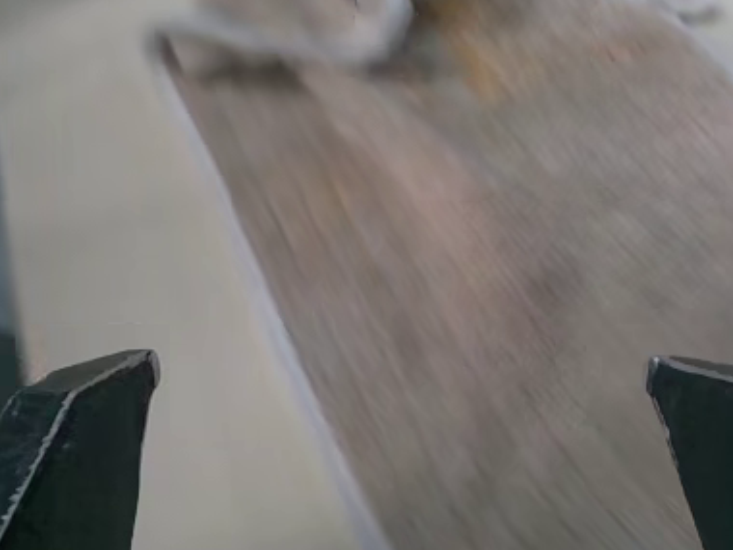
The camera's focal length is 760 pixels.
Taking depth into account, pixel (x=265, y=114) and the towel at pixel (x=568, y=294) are 5.0 inches apart.
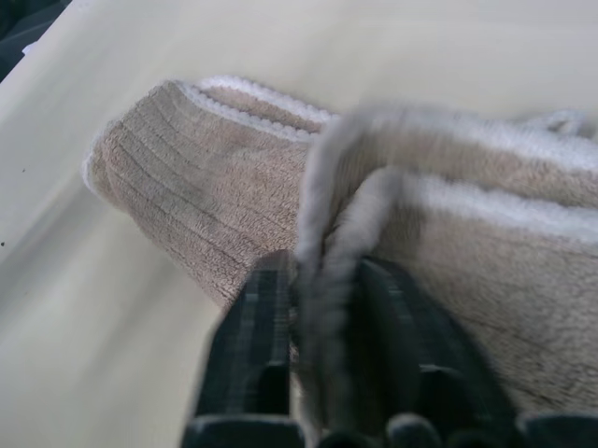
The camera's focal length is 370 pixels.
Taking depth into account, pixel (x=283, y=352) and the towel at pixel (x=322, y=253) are 1.5 inches apart.
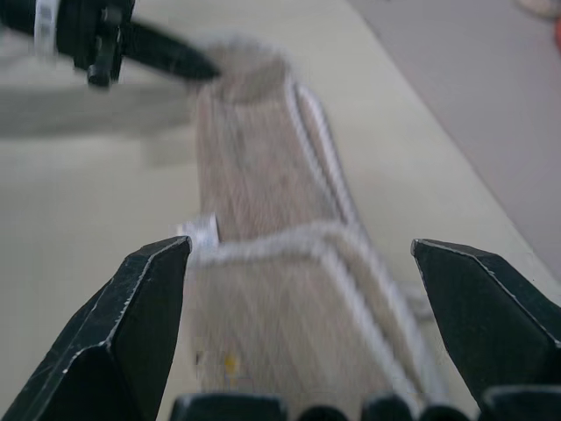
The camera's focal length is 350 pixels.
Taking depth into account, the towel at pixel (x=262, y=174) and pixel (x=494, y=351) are 7.5 inches apart.
